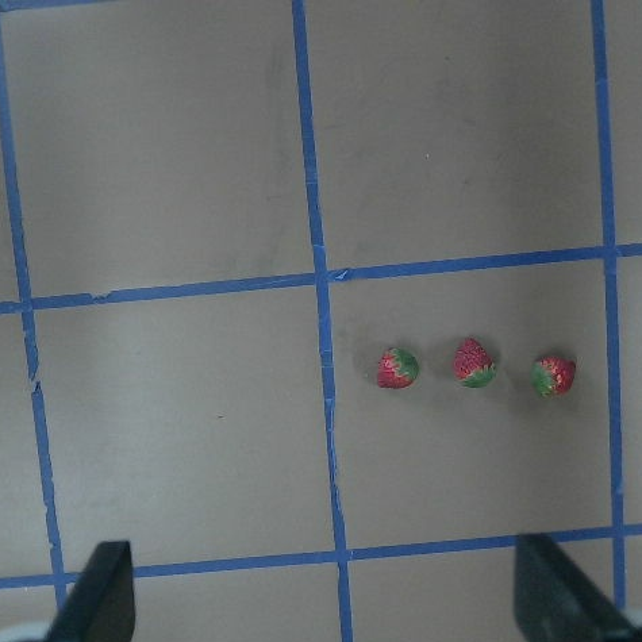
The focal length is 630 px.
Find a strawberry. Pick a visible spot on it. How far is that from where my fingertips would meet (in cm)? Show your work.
Where the fingertips would meet: at (319, 552), depth ~ 16.0 cm
Strawberry: at (473, 364), depth ~ 49.2 cm
Ahead = object depth - fingertip depth = 49.2 - 16.0 = 33.2 cm
Right of the fingertips ~ 14.6 cm
Down from the fingertips ~ -2.8 cm
Distance = sqrt(ahead**2 + right**2 + down**2) = sqrt(33.2**2 + 14.6**2 + (-2.8)**2) = 36.4 cm
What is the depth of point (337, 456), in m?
0.529
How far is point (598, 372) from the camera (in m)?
0.523
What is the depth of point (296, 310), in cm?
51.8
